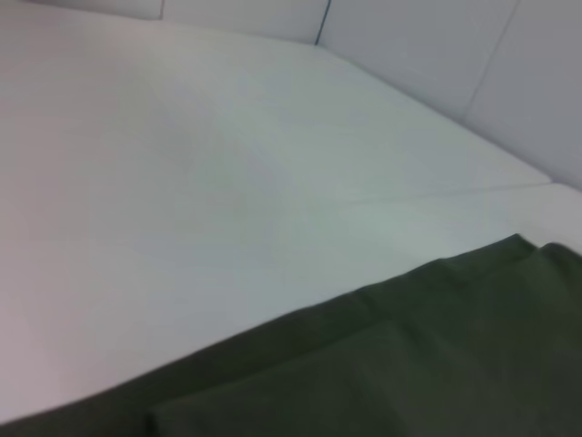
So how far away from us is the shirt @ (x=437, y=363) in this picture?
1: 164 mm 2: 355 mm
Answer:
2
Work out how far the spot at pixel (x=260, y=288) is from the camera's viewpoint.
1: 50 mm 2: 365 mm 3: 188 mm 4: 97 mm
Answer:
2
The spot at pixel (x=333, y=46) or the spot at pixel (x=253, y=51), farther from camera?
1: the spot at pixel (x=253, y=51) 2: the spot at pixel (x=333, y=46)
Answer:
2
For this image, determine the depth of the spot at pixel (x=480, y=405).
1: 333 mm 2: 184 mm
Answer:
1
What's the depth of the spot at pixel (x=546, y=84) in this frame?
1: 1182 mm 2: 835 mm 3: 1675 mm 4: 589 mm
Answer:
2
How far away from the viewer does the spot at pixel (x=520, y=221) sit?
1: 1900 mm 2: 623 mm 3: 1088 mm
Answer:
2
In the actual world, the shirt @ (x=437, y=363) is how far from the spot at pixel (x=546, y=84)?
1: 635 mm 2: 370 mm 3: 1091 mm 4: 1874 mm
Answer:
1
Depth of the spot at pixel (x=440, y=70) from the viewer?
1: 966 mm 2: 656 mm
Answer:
1
